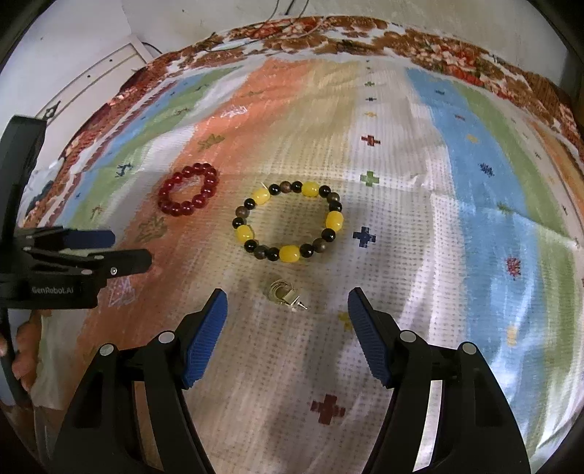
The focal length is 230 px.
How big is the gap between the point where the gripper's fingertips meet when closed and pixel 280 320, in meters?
0.02

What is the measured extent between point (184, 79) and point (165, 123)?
1.008 ft

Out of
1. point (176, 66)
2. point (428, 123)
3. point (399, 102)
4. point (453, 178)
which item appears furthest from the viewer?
point (176, 66)

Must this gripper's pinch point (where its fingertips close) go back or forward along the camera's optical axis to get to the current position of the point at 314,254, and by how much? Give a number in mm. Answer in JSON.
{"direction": "forward", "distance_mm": 23}

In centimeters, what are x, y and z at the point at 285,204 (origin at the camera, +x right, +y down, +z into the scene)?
(-0.5, -2.7, 17.8)

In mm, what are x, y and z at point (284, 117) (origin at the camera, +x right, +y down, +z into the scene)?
(-9, -151, 252)

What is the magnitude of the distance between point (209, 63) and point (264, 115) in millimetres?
505

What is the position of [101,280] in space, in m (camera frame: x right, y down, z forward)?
(-0.112, 0.025, 0.096)

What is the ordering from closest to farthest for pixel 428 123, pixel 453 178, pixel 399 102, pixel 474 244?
1. pixel 474 244
2. pixel 453 178
3. pixel 428 123
4. pixel 399 102

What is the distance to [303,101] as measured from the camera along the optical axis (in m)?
0.27

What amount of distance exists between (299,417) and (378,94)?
1.223ft

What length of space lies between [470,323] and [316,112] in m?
0.27

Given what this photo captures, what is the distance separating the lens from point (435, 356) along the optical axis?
0.07 metres

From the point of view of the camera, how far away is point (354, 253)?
0.15m

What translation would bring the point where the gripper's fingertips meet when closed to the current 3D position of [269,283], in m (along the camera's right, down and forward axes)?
(-0.015, -0.007, 0.018)

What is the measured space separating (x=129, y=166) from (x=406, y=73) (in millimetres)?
526

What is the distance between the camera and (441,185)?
0.16 meters

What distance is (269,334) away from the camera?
0.423 feet

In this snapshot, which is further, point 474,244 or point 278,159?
point 278,159

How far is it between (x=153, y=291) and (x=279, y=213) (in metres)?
0.12

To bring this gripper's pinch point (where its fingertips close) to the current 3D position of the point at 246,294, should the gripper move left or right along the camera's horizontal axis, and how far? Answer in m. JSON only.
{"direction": "left", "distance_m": 0.031}

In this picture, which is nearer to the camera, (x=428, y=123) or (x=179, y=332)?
(x=179, y=332)

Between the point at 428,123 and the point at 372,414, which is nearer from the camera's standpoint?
the point at 372,414

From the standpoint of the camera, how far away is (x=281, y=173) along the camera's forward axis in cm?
19.6

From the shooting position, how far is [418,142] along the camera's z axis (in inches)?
7.60

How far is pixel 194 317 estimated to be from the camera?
87 mm

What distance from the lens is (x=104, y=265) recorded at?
10.0cm
